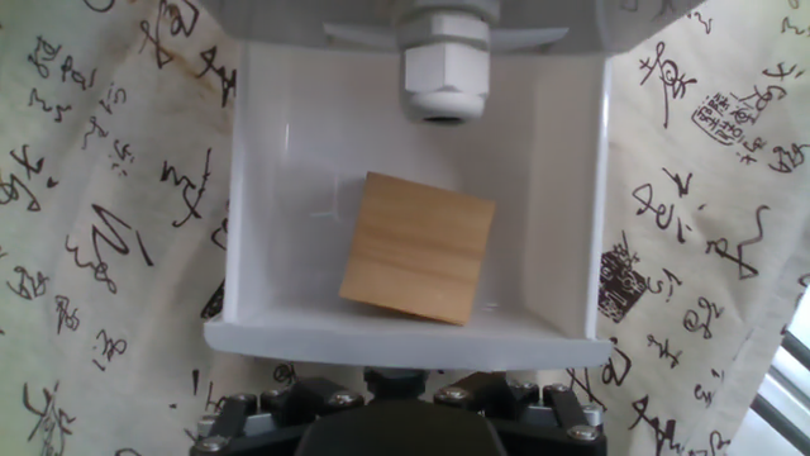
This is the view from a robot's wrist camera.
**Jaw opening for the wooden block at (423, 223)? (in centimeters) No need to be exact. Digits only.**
6

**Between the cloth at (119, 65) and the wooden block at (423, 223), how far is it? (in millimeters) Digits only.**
194

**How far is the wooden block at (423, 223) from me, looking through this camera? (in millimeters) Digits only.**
260

